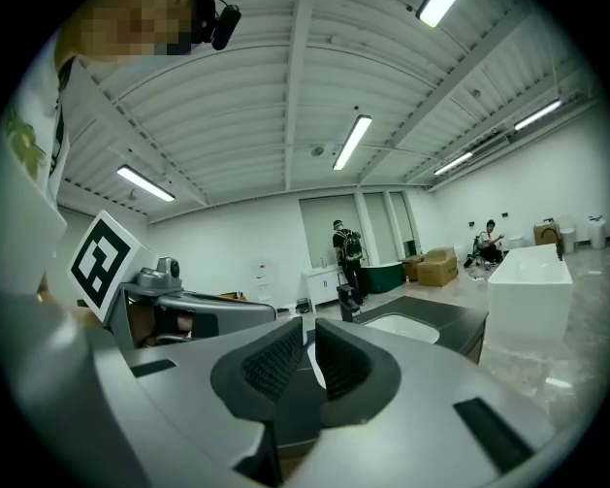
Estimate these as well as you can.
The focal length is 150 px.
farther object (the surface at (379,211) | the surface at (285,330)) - the surface at (379,211)
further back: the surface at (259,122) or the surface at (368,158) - the surface at (368,158)
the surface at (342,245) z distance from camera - 9.2ft
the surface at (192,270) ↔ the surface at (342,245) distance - 11.1ft
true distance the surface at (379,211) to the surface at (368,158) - 5.5ft
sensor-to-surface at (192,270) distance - 9.5ft
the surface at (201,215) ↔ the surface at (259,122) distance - 8.5ft
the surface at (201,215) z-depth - 10.2ft
